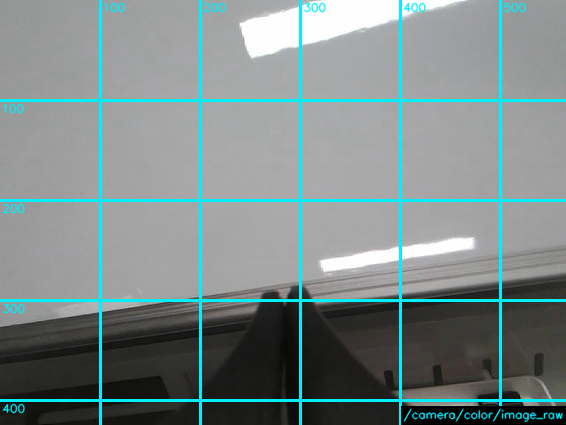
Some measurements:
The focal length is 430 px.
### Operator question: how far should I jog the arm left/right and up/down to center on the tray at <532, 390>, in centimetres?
right by 20.8 cm and down by 20.4 cm

